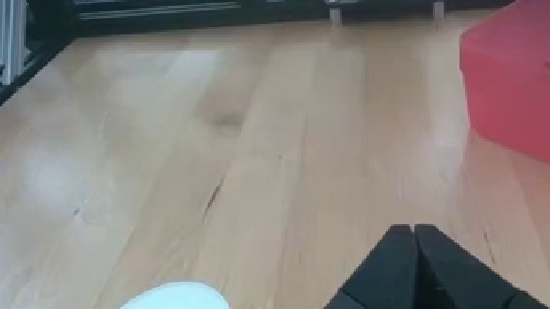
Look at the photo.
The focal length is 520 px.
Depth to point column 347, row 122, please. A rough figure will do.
39 centimetres from the camera.
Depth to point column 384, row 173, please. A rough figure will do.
33 centimetres from the camera.
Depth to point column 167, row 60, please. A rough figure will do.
55 centimetres from the camera.
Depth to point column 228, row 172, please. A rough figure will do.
37 centimetres from the camera.
